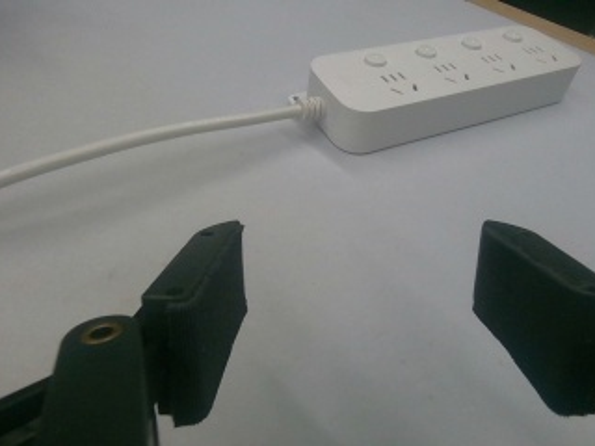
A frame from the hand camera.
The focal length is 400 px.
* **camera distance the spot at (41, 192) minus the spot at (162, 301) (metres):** 0.14
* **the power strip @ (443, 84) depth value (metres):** 0.24
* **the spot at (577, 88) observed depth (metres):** 0.32
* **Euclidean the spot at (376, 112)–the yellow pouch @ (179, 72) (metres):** not found
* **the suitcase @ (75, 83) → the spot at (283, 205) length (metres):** no suitcase visible
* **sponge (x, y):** can't see any sponge
